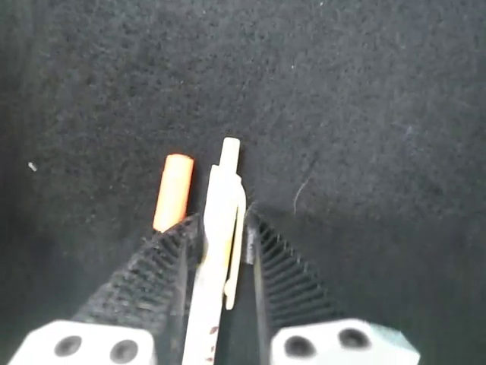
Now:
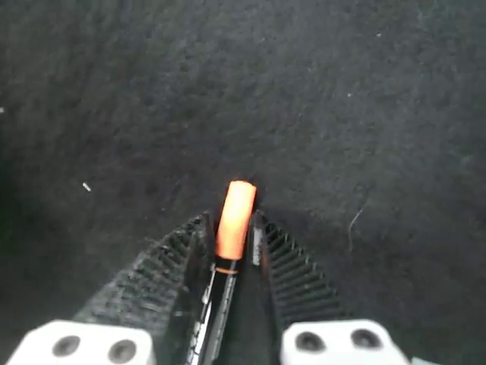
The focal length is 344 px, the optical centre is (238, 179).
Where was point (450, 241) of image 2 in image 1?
[395, 212]
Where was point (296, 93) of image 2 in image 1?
[239, 67]
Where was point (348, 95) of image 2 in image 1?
[292, 68]
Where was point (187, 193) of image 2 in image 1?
[133, 172]
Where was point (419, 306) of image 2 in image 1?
[365, 277]
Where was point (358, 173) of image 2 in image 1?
[303, 147]
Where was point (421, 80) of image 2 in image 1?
[365, 50]
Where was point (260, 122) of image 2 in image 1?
[204, 97]
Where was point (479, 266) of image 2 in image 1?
[424, 236]
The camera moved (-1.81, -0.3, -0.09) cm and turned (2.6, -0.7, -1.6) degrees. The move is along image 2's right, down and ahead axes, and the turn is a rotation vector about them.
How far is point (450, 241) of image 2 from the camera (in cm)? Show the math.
Same point in image 1: (395, 212)
Lens distortion: small
With the camera's turn undone = (395, 212) rotated by (-2.6, 0.7, 1.6) degrees = (400, 233)
Disparity in x = 400 - 450 = -50 px
Pixels from centre = 400 - 238 = 162 px
Depth = (focal length * move right - pixels from centre * move ahead) / disparity = (344 * (-1.81) - 162 * (-0.09)) / (-50) = (-622.64 - (-14.58)) / (-50) = -608.06 / (-50) = 12.2 cm
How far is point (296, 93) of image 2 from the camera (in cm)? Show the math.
Same point in image 1: (239, 67)
Lens distortion: small
With the camera's turn undone = (239, 67) rotated by (-2.6, 0.7, 1.6) degrees = (246, 84)
Disparity in x = 246 - 296 = -50 px
Pixels from centre = 246 - 238 = 8 px
Depth = (focal length * move right - pixels from centre * move ahead) / disparity = (344 * (-1.81) - 8 * (-0.09)) / (-50) = (-622.64 - (-0.72)) / (-50) = -621.92 / (-50) = 12.4 cm
